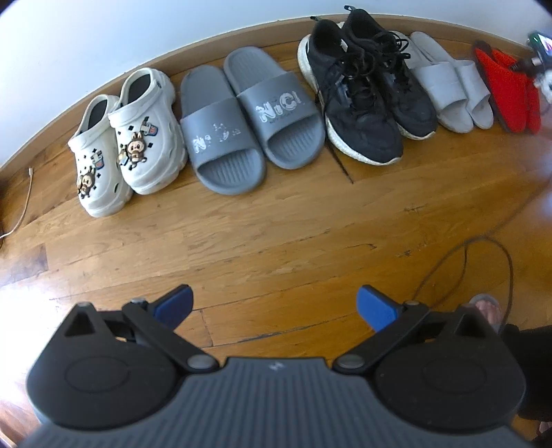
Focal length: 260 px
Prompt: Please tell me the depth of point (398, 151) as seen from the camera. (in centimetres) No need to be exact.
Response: It's about 31 centimetres away.

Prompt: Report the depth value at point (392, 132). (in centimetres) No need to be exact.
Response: Maybe 31 centimetres.

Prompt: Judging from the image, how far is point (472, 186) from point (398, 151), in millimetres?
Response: Best guess: 185 millimetres.

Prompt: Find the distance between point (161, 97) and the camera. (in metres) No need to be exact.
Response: Approximately 0.32 metres.

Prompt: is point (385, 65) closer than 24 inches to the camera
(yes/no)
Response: Yes

